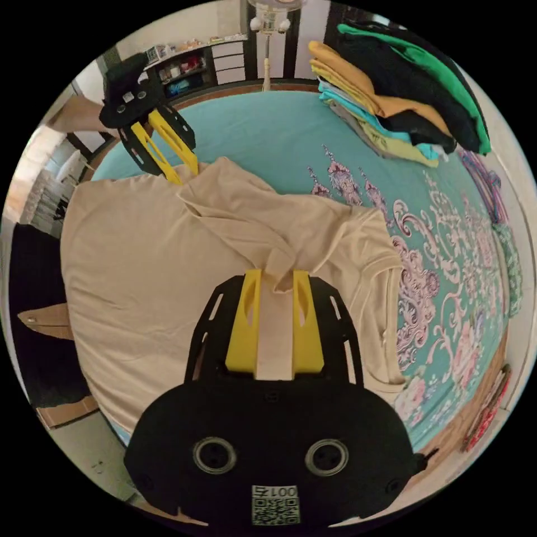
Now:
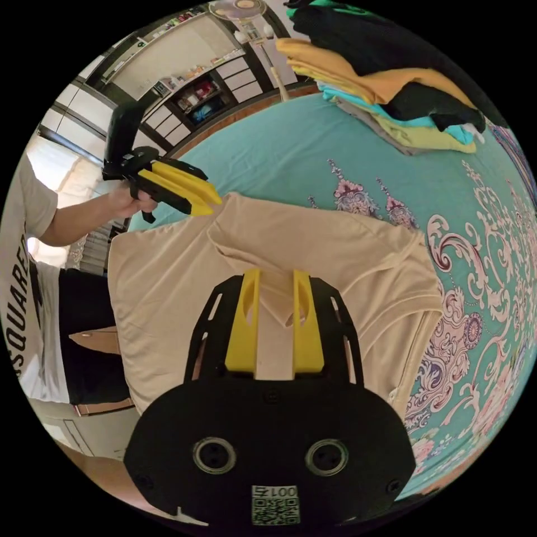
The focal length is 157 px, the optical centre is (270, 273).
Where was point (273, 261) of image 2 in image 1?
[278, 210]
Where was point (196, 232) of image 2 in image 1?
[186, 181]
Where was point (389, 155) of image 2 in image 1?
[367, 154]
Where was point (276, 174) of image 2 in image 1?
[276, 145]
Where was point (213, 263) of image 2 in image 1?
[209, 210]
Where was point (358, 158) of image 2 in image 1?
[345, 150]
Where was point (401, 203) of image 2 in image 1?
[375, 187]
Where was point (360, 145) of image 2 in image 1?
[346, 141]
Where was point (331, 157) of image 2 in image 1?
[324, 143]
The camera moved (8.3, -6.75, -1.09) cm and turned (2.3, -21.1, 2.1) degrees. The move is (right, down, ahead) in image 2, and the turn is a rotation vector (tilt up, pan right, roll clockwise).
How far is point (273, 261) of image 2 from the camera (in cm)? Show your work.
In image 1: (278, 210)
Lens distortion: small
Corrected for the turn = (278, 210) rotated by (-2.3, 21.1, -2.1) degrees = (337, 211)
Disparity in x = 337 - 273 = 64 px
Pixels from centre = 337 - 270 = 67 px
Depth = (focal length * move right - pixels from centre * move ahead) / disparity = (157 * 8.3 - 67 * (-1.09)) / 64 = (1303.1 - (-73.03)) / 64 = 1376.13 / 64 = 21.5 cm
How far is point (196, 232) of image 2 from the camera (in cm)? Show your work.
In image 1: (186, 181)
Lens distortion: too large to triangulate
Estimated depth: about 27.8 cm
